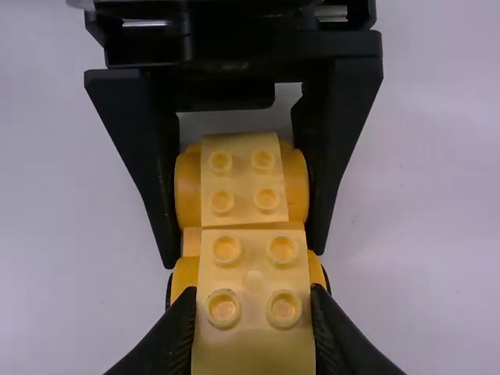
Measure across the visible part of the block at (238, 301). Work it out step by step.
Actual size ≈ 3.1 cm
Edges: (197, 301), (309, 301)
Size in the image = 309 − 197 = 112 px
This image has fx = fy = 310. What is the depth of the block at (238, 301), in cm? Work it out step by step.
Depth = focal length × actual size / size in the image = 310 × 3.1 / 112 = 8.6 cm
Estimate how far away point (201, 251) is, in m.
0.094
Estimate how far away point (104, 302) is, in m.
0.135
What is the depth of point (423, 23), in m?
0.216
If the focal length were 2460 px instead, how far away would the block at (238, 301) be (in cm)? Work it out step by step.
Depth = focal length × actual size / size in the image = 2460 × 3.1 / 112 = 68.1 cm
